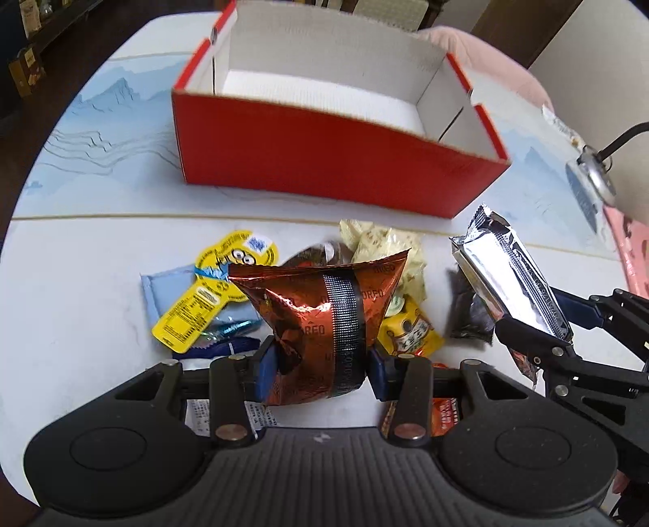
How far is the marble-patterned table at pixel column 81, row 251 from me, looking through this camera? Reply in plain English.
The camera is separated from the marble-patterned table at pixel column 81, row 251 by 20.9 cm.
Is the surface at column 389, row 198 nearer than 20 cm to the camera or not?
no
How far away from the viewer does the surface at column 501, row 103 sit? Reply in plain English.
Measured from the camera, the surface at column 501, row 103 is 51.3 cm away.
Camera distance of the surface at column 349, row 121? Reply in plain English.
From where the picture was taken, the surface at column 349, row 121 is about 18.7 cm away.
is the surface at column 272, row 59 closer than 76 cm to the camera
yes
Roughly how much farther back than the surface at column 532, row 279 is the surface at column 170, row 131? Reply in plain English.
Relative to the camera, the surface at column 170, row 131 is deeper than the surface at column 532, row 279 by 10.9 cm.
Please compute the straight-line distance between the surface at column 272, row 59 and the surface at column 389, row 198. Reply in plain English.
As the crow flies, the surface at column 272, row 59 to the surface at column 389, row 198 is 24.6 cm.
Could you estimate how far the surface at column 377, row 251 is from the camera? Reply in plain English.
From the lens, the surface at column 377, row 251 is about 23.0 cm away.
